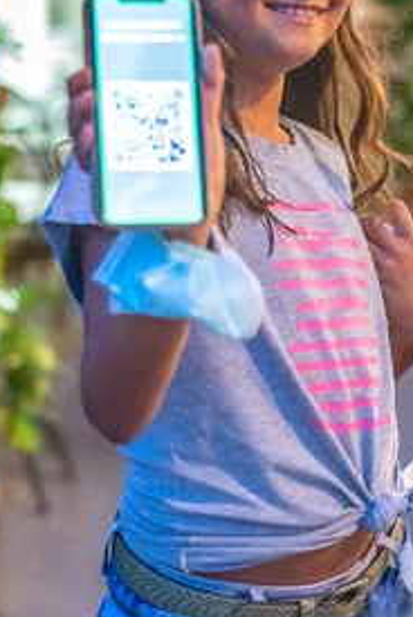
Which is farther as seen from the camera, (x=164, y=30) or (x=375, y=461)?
(x=375, y=461)

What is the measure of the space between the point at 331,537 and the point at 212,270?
507 mm

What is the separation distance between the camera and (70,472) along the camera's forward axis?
20.3 feet

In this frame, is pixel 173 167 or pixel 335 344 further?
pixel 335 344

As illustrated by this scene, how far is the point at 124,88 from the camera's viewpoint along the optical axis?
6.09 feet

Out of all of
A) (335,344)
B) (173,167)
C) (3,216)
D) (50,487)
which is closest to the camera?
(173,167)

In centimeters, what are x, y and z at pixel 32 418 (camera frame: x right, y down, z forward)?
(-55, 35, 602)

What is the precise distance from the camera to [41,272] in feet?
28.0

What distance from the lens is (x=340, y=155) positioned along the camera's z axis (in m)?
2.36

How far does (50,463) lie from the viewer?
640 cm

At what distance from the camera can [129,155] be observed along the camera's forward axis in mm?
1820

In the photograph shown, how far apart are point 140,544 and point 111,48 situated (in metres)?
0.61

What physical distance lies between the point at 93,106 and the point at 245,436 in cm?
44

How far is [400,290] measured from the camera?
7.69 ft

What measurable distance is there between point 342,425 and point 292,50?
43 cm

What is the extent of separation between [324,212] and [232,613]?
474 mm

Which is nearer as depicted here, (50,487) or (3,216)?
(3,216)

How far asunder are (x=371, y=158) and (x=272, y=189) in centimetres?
30

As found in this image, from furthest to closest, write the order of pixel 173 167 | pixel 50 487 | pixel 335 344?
pixel 50 487 > pixel 335 344 > pixel 173 167

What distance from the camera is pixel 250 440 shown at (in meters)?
2.11

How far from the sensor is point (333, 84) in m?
2.42

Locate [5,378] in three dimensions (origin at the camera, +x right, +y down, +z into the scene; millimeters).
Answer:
(-507, 176, 4827)

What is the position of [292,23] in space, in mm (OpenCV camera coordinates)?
(95, -314, 2106)
